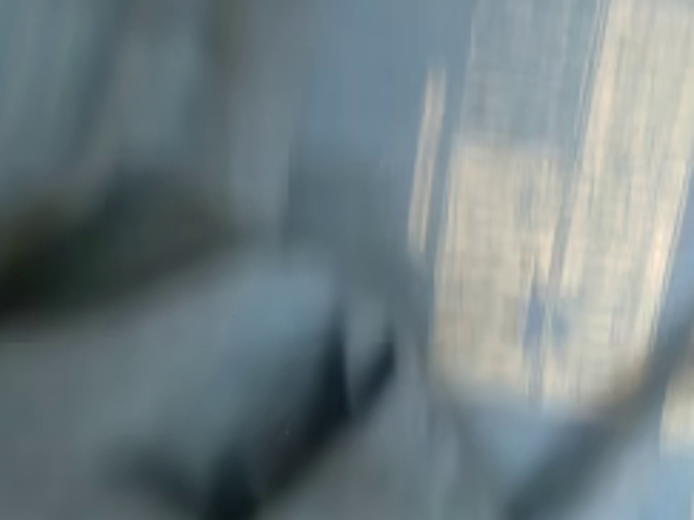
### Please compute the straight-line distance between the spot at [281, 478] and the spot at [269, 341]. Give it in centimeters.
About 3.0 cm

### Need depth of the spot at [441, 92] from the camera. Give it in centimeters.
About 18.4 cm

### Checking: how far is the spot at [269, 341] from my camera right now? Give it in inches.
About 7.6 in

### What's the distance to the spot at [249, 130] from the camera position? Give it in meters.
About 0.185 m

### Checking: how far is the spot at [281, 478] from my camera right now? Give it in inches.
About 7.8 in

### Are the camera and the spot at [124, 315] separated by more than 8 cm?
Yes

